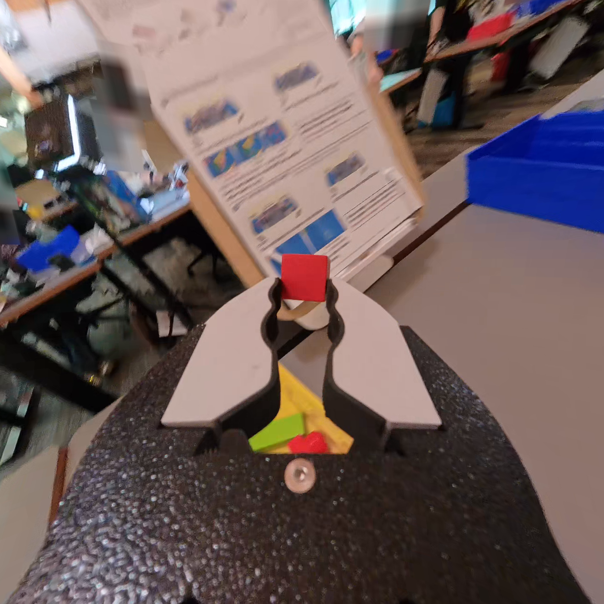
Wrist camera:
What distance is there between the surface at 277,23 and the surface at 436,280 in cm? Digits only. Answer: 43.4
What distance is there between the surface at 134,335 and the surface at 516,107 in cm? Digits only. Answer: 446.2
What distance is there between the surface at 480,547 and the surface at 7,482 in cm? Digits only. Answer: 68.4
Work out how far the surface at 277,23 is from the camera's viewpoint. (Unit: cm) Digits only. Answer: 32.9
